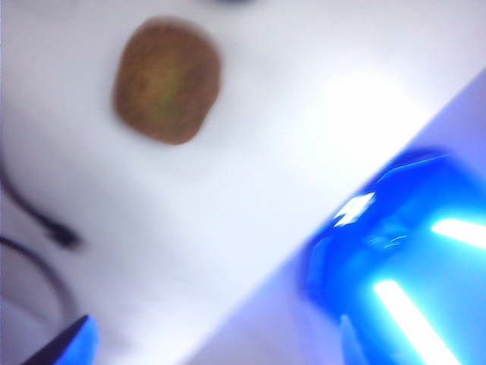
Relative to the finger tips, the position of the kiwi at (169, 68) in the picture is higher.
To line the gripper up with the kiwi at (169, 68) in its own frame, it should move 3 centimeters to the left and 4 centimeters up.
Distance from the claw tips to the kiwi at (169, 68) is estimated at 13 centimeters.
